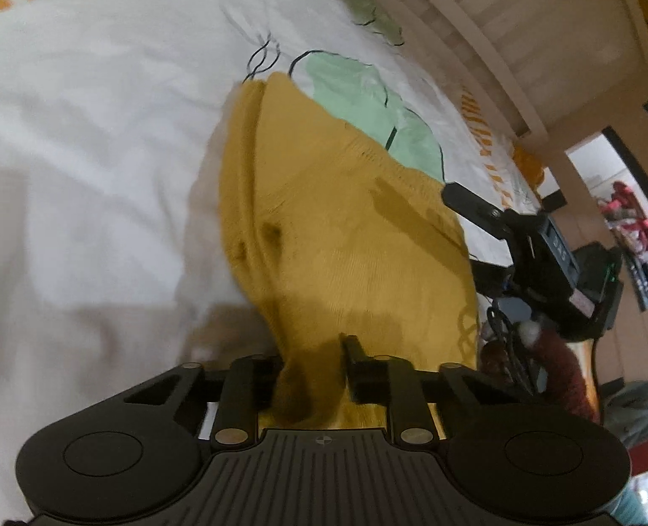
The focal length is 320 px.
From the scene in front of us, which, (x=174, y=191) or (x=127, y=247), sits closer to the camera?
(x=127, y=247)

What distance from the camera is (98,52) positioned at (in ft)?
0.442

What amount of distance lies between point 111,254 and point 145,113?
3.69 inches

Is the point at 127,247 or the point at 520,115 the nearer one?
the point at 127,247

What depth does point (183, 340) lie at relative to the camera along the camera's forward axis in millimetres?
116

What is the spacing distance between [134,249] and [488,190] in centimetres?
59.8

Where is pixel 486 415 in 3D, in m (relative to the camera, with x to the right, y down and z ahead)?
(0.040, 0.037, 0.062)

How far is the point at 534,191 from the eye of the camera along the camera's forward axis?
3.471 ft

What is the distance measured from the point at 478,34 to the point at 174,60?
3.635ft

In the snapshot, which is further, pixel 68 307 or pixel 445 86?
pixel 445 86

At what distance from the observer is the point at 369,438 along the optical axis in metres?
0.060

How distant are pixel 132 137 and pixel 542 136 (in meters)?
1.523

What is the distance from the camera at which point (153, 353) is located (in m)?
0.105

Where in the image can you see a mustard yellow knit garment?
[339, 227]

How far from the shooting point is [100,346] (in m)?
0.092

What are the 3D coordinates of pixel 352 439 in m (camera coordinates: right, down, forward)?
(0.006, 0.038, 0.060)

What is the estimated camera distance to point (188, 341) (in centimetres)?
11.7

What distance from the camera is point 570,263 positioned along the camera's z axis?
6.93 inches
